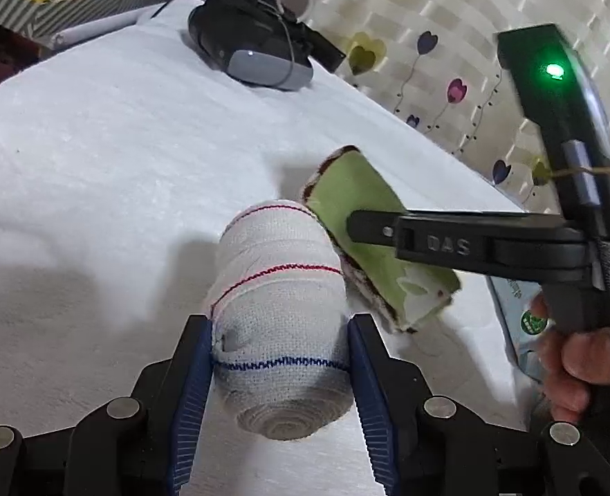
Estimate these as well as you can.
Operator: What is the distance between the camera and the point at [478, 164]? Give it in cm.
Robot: 80.1 cm.
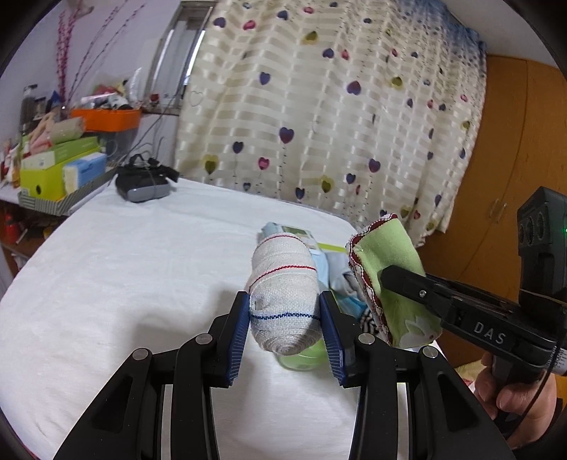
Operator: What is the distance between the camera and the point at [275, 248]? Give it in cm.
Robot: 14.3 cm.
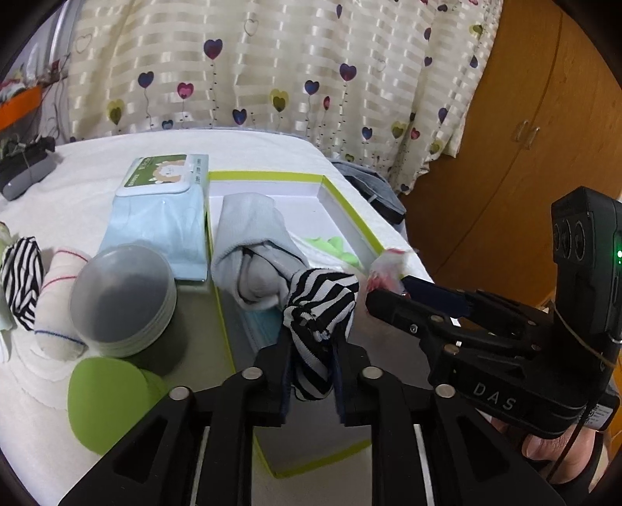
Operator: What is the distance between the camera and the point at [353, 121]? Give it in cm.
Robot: 72.6 cm.
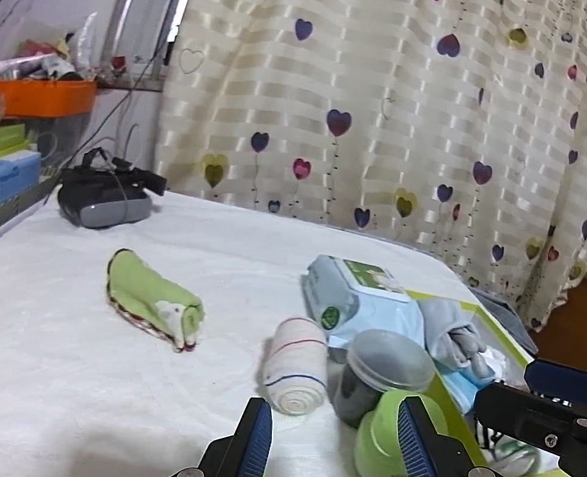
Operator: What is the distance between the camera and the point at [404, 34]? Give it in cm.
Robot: 69.2 cm.
